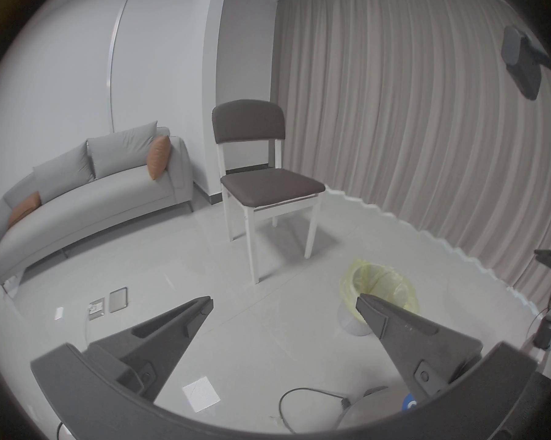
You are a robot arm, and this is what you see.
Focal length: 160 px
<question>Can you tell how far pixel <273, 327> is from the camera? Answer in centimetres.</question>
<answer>56.0</answer>
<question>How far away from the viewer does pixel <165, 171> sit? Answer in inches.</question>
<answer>39.0</answer>
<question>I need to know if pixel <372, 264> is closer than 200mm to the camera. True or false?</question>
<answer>false</answer>
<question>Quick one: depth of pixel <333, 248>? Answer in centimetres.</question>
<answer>96.3</answer>
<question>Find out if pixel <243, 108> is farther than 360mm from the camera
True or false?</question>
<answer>true</answer>
